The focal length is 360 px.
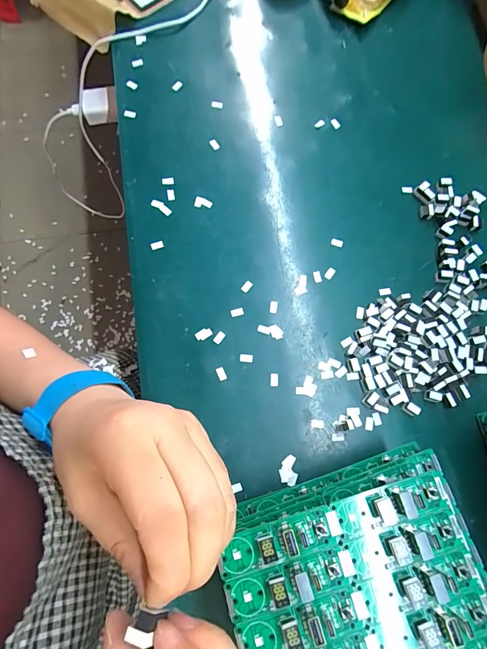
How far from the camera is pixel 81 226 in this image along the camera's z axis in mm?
1100

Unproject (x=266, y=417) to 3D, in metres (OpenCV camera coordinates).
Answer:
(0.021, 0.085, 0.313)

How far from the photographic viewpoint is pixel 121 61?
0.412 metres

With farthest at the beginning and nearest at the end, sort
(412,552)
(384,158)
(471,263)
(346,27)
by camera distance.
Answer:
(346,27)
(384,158)
(471,263)
(412,552)

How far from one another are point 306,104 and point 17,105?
116.1 centimetres

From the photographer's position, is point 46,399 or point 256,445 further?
point 256,445

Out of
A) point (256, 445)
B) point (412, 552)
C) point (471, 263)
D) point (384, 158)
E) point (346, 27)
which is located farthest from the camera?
point (346, 27)

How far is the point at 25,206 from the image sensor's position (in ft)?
3.620

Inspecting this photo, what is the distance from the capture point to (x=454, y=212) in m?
0.372

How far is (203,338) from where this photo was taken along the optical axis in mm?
329

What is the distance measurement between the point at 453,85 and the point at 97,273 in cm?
94.3

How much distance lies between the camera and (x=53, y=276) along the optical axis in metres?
1.071

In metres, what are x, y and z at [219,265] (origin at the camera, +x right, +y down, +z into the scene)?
(-0.023, -0.055, 0.353)

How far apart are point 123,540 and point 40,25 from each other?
1.514m

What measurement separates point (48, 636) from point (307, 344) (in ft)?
0.873

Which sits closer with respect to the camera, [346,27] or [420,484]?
[420,484]

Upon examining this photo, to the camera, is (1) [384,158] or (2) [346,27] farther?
(2) [346,27]

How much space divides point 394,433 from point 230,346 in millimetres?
167

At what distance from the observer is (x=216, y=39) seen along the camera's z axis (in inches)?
17.30

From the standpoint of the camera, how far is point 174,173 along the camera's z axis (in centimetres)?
38.1

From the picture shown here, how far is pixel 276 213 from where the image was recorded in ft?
1.221

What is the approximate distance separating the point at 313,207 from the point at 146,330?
8.25 inches

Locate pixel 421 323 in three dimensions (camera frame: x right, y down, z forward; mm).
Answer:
(165, 1, 328)
